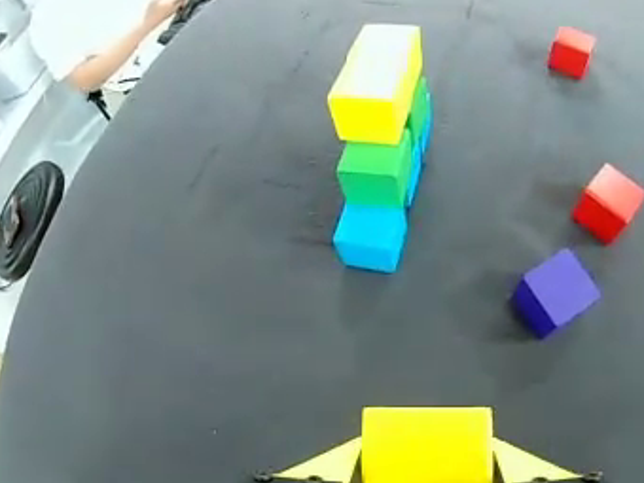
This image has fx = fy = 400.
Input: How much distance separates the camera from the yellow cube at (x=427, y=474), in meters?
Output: Its depth is about 0.083 m.
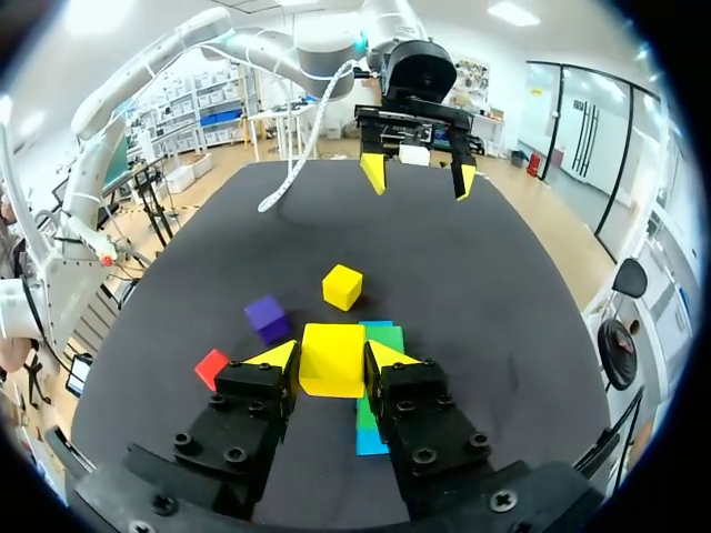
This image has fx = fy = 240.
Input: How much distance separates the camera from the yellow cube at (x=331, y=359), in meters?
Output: Its depth is about 0.097 m.
